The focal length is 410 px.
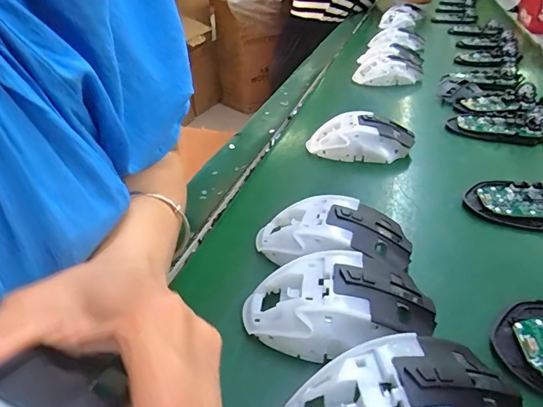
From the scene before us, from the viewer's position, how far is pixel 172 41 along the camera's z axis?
25.7cm

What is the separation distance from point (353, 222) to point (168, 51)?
0.17m

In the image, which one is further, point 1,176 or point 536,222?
point 536,222

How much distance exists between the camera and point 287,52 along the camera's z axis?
1264 mm

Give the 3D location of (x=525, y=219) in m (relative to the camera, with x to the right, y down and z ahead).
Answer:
(0.209, 0.013, 0.332)

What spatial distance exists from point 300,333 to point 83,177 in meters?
0.14

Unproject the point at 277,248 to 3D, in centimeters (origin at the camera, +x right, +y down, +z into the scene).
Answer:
(0.5, 3.5, 30.8)

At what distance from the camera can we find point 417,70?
643 mm

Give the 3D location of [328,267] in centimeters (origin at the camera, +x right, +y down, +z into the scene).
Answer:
(3.6, 4.1, 25.9)

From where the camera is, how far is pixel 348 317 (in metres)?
0.23

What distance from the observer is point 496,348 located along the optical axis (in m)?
0.24

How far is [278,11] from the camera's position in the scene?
209.1 cm

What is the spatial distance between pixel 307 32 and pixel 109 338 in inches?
47.68

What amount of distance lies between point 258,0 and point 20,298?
90.70 inches

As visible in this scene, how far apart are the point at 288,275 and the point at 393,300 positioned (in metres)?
0.07

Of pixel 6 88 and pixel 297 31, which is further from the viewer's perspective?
pixel 297 31

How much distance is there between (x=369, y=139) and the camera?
1.434 ft

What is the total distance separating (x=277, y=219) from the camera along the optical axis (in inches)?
13.18

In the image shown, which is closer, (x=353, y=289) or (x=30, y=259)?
(x=30, y=259)

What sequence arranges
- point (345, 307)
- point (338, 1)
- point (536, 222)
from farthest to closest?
point (338, 1) → point (536, 222) → point (345, 307)

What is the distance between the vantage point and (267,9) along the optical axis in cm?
211.8

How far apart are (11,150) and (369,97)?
60.5 cm

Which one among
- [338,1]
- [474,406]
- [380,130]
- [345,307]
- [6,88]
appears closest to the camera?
[6,88]
